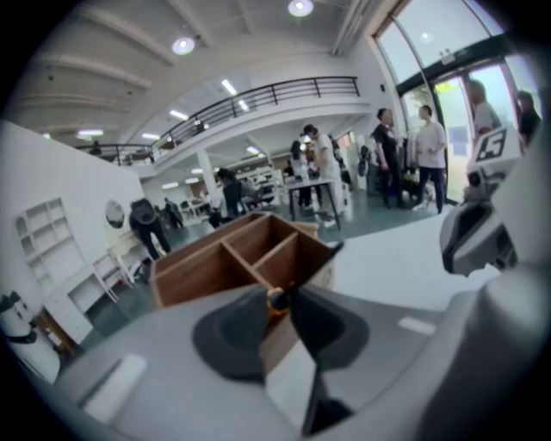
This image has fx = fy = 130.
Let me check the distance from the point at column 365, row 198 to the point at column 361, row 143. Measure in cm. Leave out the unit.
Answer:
177
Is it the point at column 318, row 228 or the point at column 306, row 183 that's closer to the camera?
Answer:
point at column 306, row 183
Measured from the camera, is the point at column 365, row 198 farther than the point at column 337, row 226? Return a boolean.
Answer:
True
